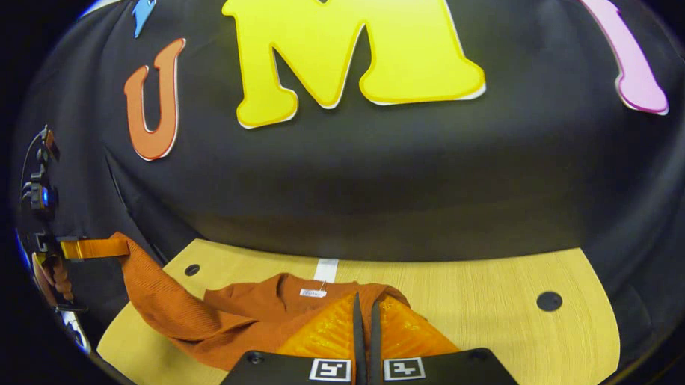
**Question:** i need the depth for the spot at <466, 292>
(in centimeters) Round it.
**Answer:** 35 centimeters

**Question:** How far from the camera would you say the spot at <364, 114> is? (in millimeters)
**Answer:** 280 millimeters

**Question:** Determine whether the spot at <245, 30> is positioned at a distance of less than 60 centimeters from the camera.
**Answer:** yes

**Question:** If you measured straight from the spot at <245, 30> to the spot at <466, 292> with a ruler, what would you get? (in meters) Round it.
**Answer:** 0.61 meters

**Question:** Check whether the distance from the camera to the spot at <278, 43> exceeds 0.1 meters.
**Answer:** yes

